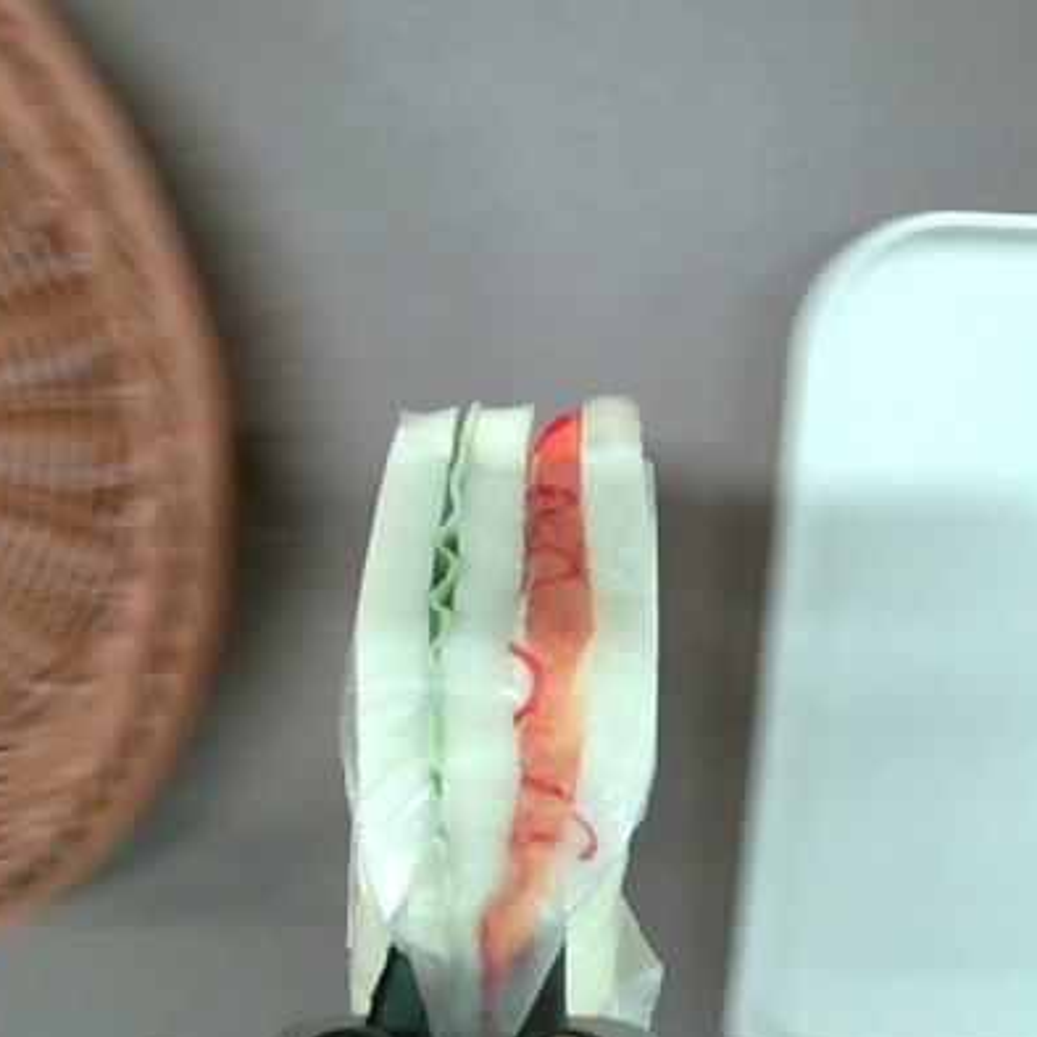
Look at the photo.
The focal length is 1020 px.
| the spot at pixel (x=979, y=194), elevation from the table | 0.0 centimeters. |
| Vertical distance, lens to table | 27.9 centimeters. |
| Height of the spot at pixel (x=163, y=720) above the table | 5.6 centimeters. |
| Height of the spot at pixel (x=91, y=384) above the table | 1.6 centimeters. |
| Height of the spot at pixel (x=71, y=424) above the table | 1.5 centimeters. |
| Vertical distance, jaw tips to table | 14.0 centimeters. |
